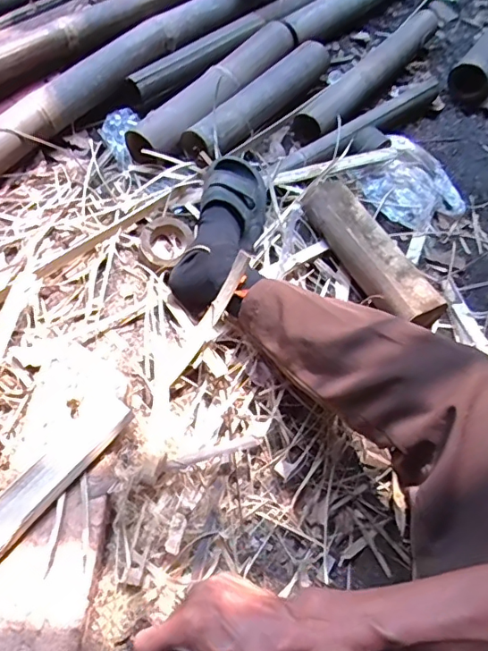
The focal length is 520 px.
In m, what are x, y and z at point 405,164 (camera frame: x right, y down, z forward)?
(0.315, -0.315, 1.005)

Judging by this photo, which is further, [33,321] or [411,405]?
[33,321]

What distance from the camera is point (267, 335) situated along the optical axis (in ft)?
2.207

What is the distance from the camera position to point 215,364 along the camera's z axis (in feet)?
2.361

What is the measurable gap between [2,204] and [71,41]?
13.68 inches

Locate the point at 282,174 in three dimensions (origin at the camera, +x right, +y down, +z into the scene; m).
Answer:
(0.067, -0.261, 0.893)

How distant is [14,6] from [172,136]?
47.4 centimetres

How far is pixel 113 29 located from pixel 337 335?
0.784 meters

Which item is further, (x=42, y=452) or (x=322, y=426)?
(x=322, y=426)

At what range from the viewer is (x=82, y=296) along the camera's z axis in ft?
2.612

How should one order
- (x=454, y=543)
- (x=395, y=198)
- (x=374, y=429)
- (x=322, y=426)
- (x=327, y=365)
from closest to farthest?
(x=454, y=543) → (x=374, y=429) → (x=327, y=365) → (x=322, y=426) → (x=395, y=198)

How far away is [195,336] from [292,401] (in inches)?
6.58

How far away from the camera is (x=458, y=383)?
1.602 feet

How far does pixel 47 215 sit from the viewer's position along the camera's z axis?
87.0 centimetres

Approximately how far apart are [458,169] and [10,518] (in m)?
0.998

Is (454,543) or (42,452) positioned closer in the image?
(454,543)

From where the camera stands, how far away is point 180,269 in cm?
76.5

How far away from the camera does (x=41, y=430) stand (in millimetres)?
642

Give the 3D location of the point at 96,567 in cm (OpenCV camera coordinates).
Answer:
(-17.5, 28.7, 61.2)

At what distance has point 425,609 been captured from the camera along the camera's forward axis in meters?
0.365

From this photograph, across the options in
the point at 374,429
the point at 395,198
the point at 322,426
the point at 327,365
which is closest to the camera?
the point at 374,429

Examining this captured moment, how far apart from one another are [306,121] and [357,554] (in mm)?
762

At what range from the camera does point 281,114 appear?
3.373ft
